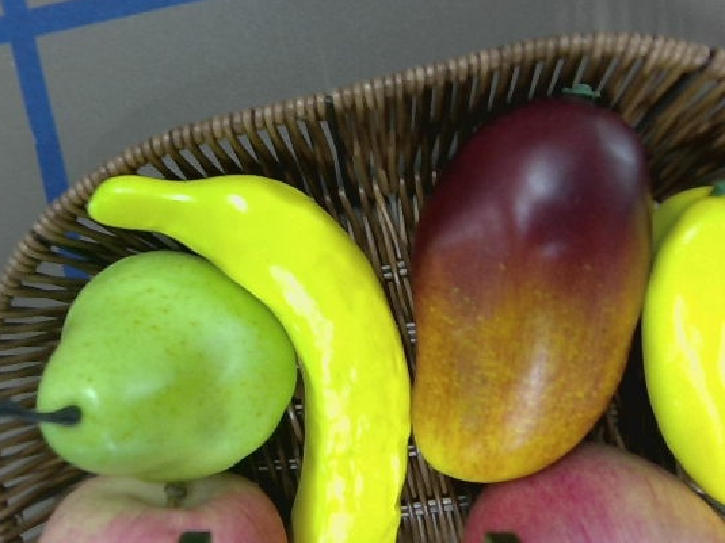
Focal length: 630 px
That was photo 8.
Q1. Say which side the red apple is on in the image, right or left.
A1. left

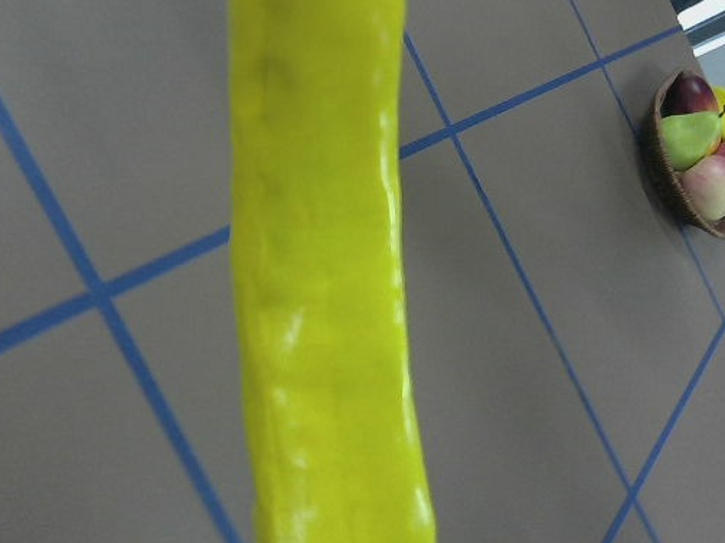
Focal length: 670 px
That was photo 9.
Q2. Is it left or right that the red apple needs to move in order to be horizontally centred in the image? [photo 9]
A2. left

